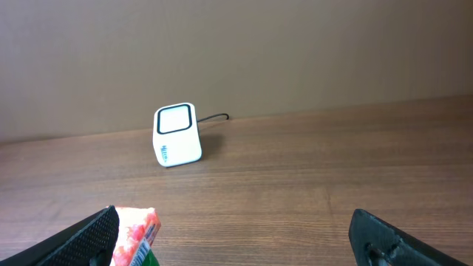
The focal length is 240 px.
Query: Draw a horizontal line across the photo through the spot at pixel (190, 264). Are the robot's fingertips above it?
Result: Yes.
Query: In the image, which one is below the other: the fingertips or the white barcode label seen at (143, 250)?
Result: The white barcode label seen at (143, 250).
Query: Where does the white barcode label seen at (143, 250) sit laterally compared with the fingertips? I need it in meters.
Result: 0.073 to the left
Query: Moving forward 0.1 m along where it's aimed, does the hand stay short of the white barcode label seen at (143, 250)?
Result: No.
